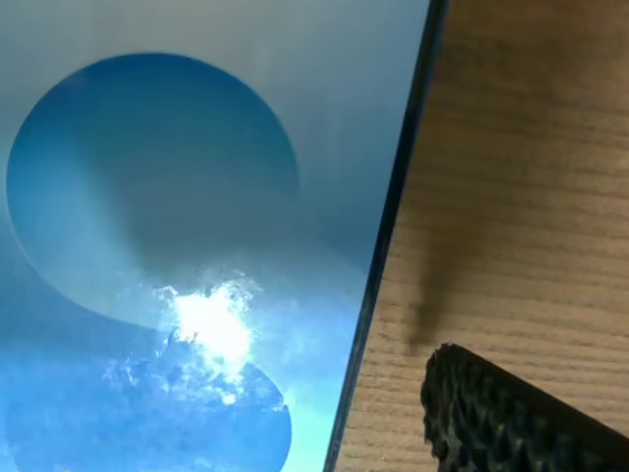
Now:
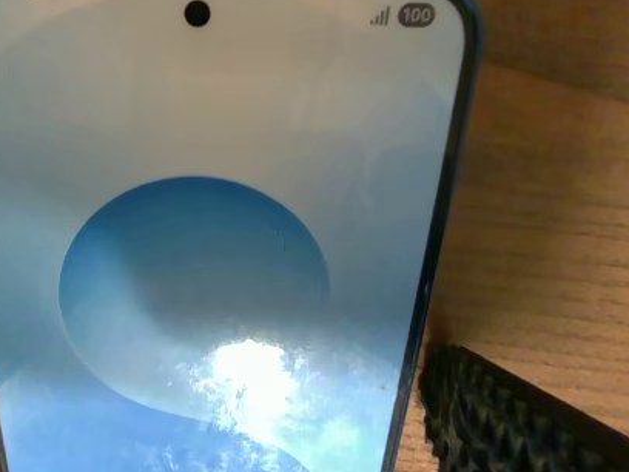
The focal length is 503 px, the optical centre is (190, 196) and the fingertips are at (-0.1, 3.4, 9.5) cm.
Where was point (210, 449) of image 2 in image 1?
[171, 361]
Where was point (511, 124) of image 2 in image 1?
[489, 13]
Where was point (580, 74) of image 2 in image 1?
out of view
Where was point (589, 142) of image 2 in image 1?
[567, 36]
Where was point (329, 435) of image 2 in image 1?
[293, 344]
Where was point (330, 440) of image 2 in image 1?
[295, 349]
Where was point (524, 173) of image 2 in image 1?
[500, 69]
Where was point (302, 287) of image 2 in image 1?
[274, 188]
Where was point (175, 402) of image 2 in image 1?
[133, 311]
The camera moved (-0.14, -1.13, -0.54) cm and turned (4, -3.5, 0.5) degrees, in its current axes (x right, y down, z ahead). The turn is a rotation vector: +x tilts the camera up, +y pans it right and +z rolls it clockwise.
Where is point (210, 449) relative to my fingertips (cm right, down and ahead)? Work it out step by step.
Same point in image 1: (171, 361)
Lens distortion: small
Without the rotation = (171, 361) rotated by (-4, 3.5, -0.5) degrees = (203, 401)
Shift in y = 401 − 449 = -48 px
Pixels from centre = 401 − 196 = 205 px
Depth = (focal length × move down − pixels from centre × move ahead) / shift = (503 × (-1.13) − 205 × (-0.54)) / (-48) = (-568.39 − (-110.7)) / (-48) = -457.69 / (-48) = 9.5 cm
Right of the camera = (x − centre x) × depth / focal length = (210 − 190) × 9.5 / 503 = 0.4 cm
Down from the camera = (y − centre y) × depth / focal length = (449 − 196) × 9.5 / 503 = 4.8 cm
Offset = (right, down, depth) − fingertips = (0.4, 4.8, 9.5) − (-0.1, 3.4, 9.5) = (0.5, 1.4, 0.0) cm
Would the fingertips close on that exact spot? maybe
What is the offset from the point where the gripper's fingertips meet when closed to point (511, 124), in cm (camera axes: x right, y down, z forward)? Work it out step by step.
Same point in image 1: (489, 13)
Lens distortion: small
Without the rotation = (489, 13) rotated by (-4, 3.5, -0.5) degrees = (523, 43)
Shift in y = 43 − 124 = -81 px
Pixels from centre = 43 − 196 = -153 px
Depth = (focal length × move down − pixels from centre × move ahead) / shift = (503 × (-1.13) − (-153) × (-0.54)) / (-81) = (-568.39 − 82.62) / (-81) = -651.01 / (-81) = 8.0 cm
Right of the camera = (x − centre x) × depth / focal length = (511 − 190) × 8.0 / 503 = 5.1 cm
Down from the camera = (y − centre y) × depth / focal length = (124 − 196) × 8.0 / 503 = -1.1 cm
Offset = (right, down, depth) − fingertips = (5.1, -1.1, 8.0) − (-0.1, 3.4, 9.5) = (5.2, -4.5, -1.5) cm
Would the fingertips close on that exact spot? no
